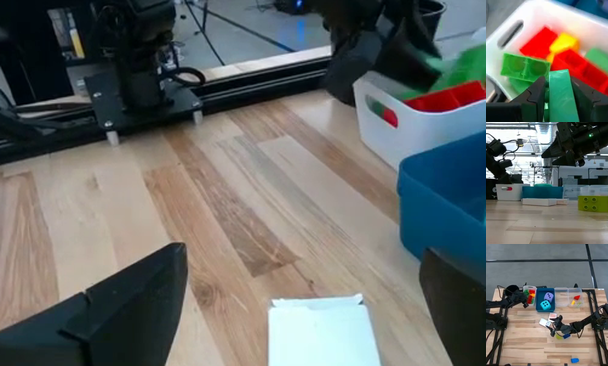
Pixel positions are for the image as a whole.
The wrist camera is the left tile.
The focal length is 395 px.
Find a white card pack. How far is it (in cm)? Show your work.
Location: (327, 353)
Opposite edges: (268, 352), (378, 352)
Apparent size = 378 - 268 = 110 px
Real size ≈ 6.1 cm
Depth = focal length * real size / apparent size = 395 * 6.1 / 110 = 21.9 cm
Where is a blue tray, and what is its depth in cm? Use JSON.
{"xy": [450, 204], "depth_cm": 24.1}
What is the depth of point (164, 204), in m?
0.37
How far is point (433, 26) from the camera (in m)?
0.46
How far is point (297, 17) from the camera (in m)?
4.76
